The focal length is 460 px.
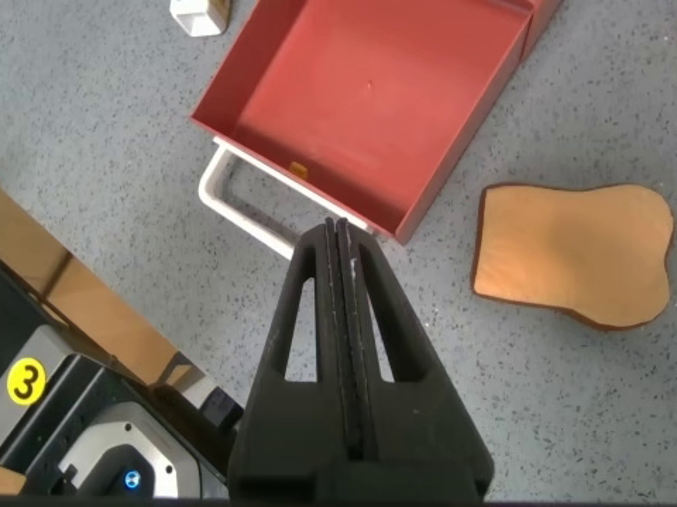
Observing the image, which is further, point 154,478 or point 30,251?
point 30,251

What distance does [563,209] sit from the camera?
1.065ft

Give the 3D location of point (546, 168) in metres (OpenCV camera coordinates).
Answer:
(0.153, -0.063, 0.353)

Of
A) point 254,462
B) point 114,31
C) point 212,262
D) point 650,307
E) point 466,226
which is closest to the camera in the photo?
point 254,462

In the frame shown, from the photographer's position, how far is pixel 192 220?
417 millimetres

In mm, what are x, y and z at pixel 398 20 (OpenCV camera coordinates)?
(50, -198, 395)

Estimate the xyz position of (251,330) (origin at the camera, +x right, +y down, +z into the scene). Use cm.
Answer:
(-7.5, 6.6, 38.8)

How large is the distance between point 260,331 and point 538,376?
0.703 ft

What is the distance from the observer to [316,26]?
41.7 cm

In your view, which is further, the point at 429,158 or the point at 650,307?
the point at 429,158

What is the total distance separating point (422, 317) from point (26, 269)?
1224 mm

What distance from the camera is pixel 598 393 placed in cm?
32.2

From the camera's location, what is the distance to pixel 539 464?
0.324m

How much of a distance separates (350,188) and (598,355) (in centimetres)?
21.7

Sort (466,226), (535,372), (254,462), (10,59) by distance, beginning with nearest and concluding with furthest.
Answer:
1. (254,462)
2. (535,372)
3. (466,226)
4. (10,59)

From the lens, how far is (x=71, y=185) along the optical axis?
45.6 centimetres

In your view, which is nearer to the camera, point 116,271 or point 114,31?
point 116,271

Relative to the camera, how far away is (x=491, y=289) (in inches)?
12.91

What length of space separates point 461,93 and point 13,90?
492 millimetres

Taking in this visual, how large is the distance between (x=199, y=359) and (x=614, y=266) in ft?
1.061

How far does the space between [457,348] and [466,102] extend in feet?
0.631

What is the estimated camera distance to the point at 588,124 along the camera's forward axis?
35.1cm

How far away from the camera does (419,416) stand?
7.1 centimetres
